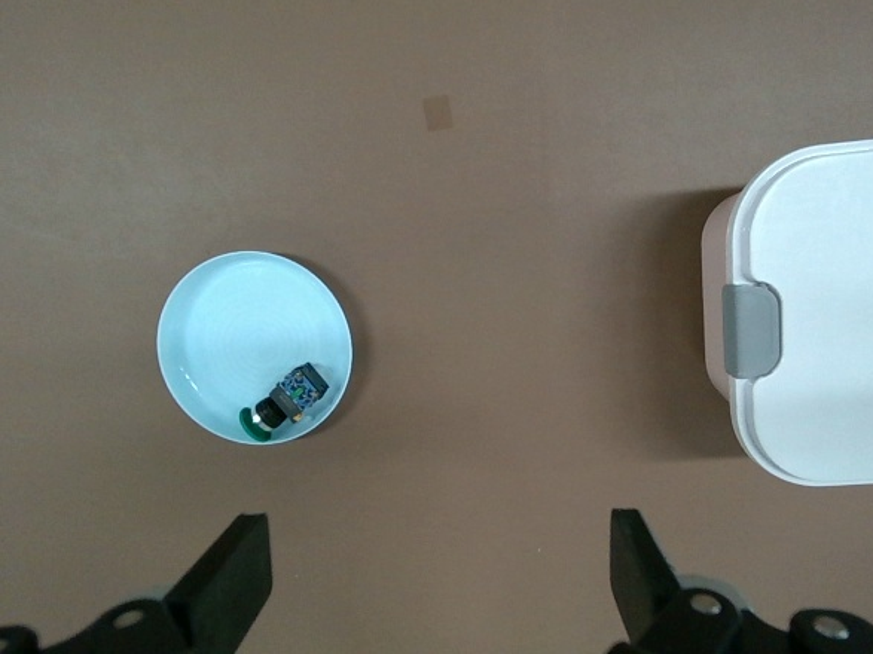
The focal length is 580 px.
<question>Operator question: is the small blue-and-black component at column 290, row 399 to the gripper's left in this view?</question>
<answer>yes</answer>
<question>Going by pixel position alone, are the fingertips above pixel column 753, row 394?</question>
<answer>no</answer>
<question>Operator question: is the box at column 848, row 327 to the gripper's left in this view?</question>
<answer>no</answer>
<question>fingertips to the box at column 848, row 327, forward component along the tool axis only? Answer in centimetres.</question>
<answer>22.5 centimetres</answer>
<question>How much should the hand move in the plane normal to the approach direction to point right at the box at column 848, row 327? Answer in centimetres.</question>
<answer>25.8 centimetres to the right / 2.6 centimetres up</answer>
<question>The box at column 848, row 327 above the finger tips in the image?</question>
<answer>yes</answer>
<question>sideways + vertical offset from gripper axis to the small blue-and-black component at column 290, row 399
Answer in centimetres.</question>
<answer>16.5 centimetres to the left / 5.8 centimetres down</answer>
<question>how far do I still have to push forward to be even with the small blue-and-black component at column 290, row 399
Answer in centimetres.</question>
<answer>36.1 centimetres</answer>
